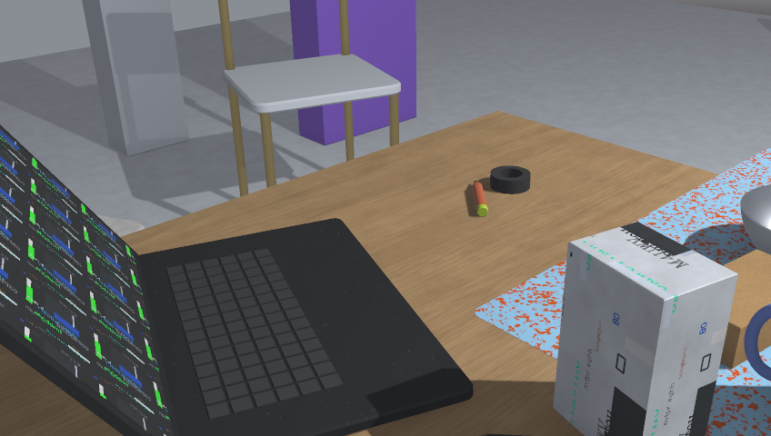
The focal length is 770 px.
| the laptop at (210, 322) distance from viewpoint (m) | 0.73 |
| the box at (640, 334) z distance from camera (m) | 0.52 |
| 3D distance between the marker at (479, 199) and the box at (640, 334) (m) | 0.47 |
